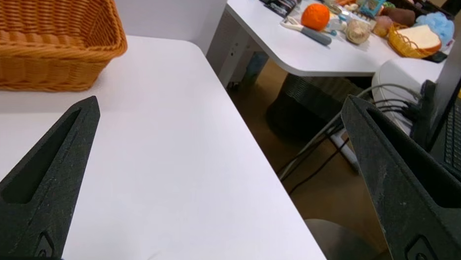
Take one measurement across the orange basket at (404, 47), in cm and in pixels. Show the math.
Physical size ≈ 13.6 cm
Opposite edges: (389, 31), (426, 56)
Size in pixels = sqrt((426 - 389)^2 + (56 - 31)^2) = 45 px
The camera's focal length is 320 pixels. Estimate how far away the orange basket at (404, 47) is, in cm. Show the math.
Depth = focal length * physical size / size in pixels = 320 * 13.6 / 45 = 96.7 cm
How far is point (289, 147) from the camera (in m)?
1.694
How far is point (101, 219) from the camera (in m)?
0.320
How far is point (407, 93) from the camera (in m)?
0.767
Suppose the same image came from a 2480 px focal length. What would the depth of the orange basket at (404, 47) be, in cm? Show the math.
Depth = focal length * physical size / size in pixels = 2480 * 13.6 / 45 = 749.5 cm
